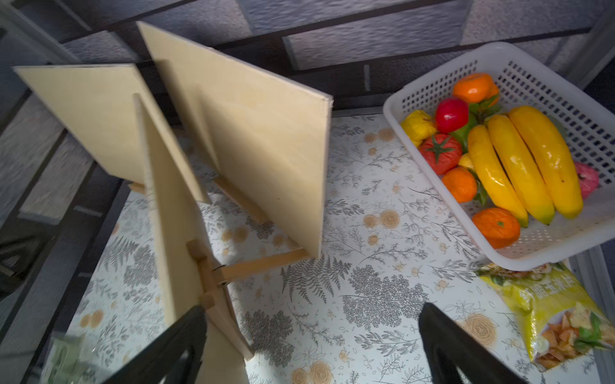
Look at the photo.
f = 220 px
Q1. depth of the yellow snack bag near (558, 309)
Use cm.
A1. Maybe 29.5 cm.

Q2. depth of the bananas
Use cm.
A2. Maybe 33.3 cm.

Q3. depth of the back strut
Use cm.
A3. Maybe 34.6 cm.

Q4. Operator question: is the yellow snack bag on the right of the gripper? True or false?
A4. true

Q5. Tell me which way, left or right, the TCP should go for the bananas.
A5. right

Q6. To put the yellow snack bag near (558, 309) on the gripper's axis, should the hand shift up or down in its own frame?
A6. Go down.

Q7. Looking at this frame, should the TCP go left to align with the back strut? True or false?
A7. true

